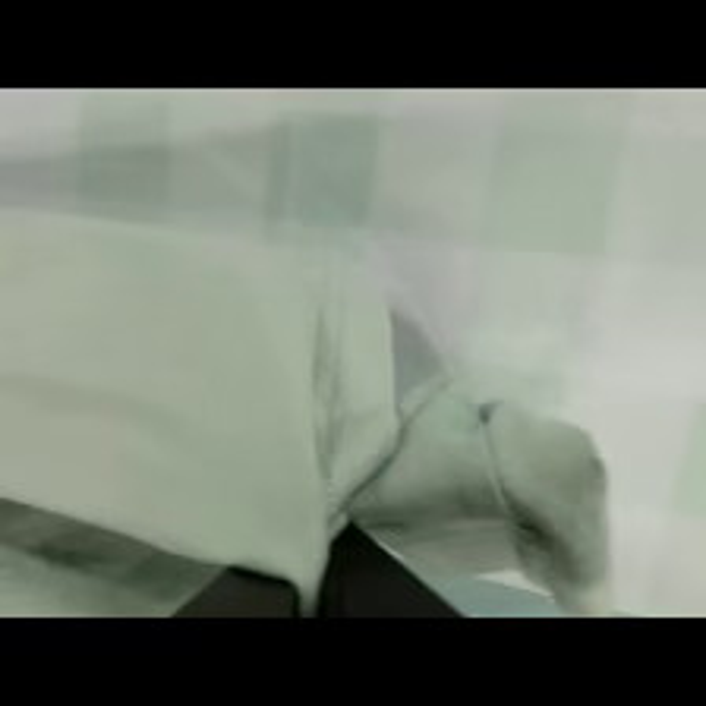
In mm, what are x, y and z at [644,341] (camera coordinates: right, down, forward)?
(110, -16, 236)

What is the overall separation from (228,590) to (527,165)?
6.79 inches

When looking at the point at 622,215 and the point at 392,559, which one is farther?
the point at 622,215

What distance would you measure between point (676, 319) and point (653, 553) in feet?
0.26

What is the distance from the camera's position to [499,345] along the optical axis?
0.25 metres

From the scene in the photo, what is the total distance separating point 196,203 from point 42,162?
69 millimetres

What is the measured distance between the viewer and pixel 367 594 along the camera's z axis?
0.14 metres

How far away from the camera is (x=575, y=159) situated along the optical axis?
9.17 inches

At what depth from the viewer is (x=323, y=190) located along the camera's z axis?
260mm

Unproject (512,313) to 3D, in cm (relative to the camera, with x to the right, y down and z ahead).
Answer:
(7.0, -2.7, 24.8)

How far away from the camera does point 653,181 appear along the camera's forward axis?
0.745 ft

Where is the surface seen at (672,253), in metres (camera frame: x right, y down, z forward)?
(0.116, -0.044, 0.229)

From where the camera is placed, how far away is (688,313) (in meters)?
0.23

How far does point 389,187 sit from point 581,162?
0.06 meters

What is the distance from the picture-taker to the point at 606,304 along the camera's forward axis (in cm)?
23.8

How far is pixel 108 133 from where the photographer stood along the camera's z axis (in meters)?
0.28

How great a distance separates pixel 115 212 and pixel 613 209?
18.2 centimetres

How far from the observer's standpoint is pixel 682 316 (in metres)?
0.23

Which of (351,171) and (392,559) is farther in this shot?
(351,171)

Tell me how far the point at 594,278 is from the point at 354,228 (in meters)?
0.08
